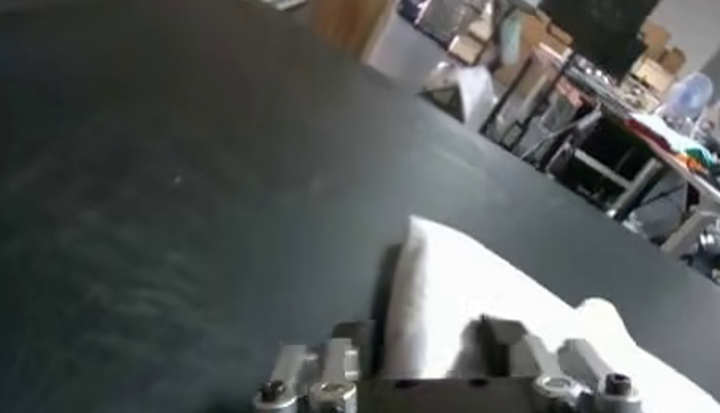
Find the depth of the white fabric at (535, 303). (Unit: m) 0.27 m
The white fabric at (535, 303) from the spot at (64, 246), distance (m)? 0.22 m
does the spot at (706, 43) exceed 3.6 m in distance from the camera Yes
Tell me the distance from the camera to the spot at (64, 246). (Unit: m) 0.19 m
Between the spot at (511, 40) and the spot at (712, 200), which is at greater depth? The spot at (511, 40)
